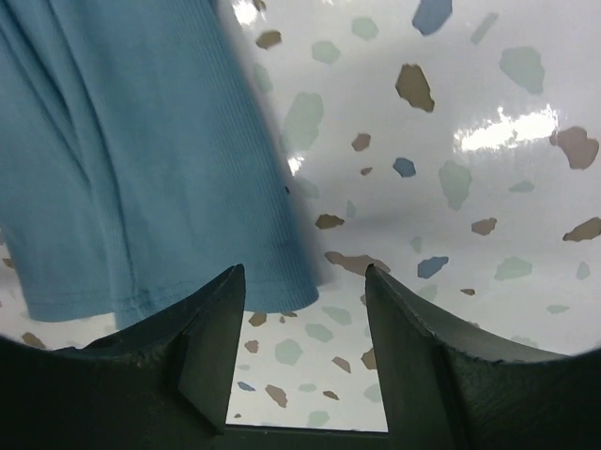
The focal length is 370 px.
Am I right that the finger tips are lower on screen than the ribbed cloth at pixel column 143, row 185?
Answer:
yes
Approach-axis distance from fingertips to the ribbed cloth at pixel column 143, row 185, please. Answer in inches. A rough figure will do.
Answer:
2
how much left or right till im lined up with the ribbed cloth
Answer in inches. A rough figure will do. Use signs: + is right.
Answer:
-3
